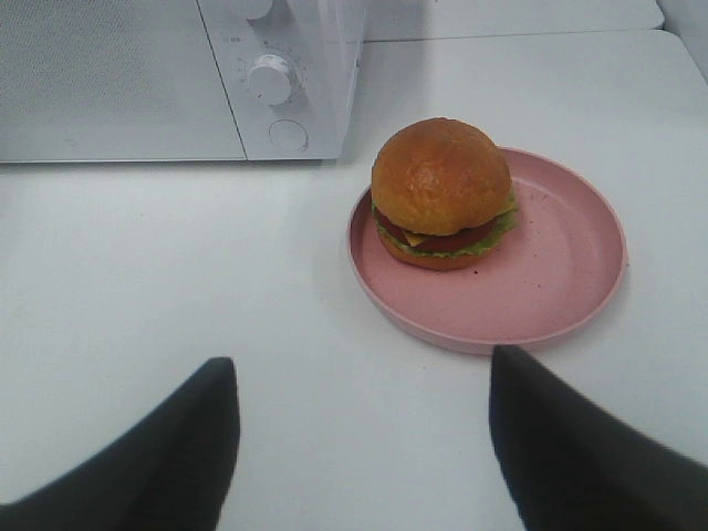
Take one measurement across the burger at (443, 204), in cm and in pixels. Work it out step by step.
Physical size ≈ 11.7 cm
Edges: (426, 119), (456, 268)
Size in pixels = √((456 − 426)² + (268 − 119)²) = 152 px
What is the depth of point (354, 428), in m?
0.369
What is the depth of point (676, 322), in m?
0.401
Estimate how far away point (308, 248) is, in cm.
47.4
